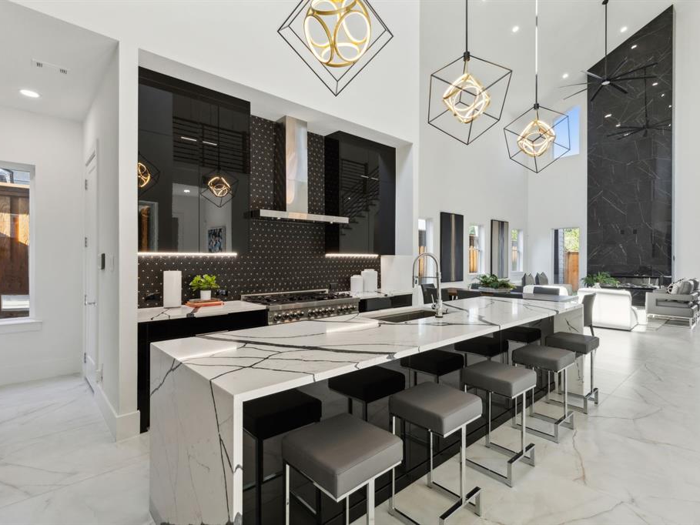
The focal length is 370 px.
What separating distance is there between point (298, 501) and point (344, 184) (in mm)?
3455

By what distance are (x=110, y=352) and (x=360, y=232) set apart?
9.43 ft

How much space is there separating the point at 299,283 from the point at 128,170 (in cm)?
224

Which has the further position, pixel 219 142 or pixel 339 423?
pixel 219 142

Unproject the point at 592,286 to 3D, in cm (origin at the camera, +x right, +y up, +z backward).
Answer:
(585, -58, -859)

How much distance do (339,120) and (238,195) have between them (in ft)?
4.85

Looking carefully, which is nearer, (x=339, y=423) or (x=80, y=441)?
(x=339, y=423)

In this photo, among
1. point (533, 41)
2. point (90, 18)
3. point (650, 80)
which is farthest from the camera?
point (650, 80)

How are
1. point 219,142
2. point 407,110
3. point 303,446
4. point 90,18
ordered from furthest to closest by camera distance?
point 407,110 → point 219,142 → point 90,18 → point 303,446

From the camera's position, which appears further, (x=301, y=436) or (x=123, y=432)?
(x=123, y=432)

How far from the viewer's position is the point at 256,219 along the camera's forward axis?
393cm

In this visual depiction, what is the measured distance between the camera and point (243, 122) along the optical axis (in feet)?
11.7

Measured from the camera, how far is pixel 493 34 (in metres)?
7.42

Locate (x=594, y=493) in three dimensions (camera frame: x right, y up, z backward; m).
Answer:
(1.36, -1.28, -1.98)

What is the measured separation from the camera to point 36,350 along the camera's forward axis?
3.94 metres

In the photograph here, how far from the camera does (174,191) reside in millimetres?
3153

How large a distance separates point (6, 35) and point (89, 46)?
472mm

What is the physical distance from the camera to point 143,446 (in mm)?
2606

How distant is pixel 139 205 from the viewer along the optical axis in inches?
117

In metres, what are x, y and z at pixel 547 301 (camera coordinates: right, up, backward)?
(1.77, -0.35, -3.21)

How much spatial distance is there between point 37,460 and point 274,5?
411cm

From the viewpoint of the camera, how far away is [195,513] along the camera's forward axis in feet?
4.46

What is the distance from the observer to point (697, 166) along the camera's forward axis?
9.04 metres
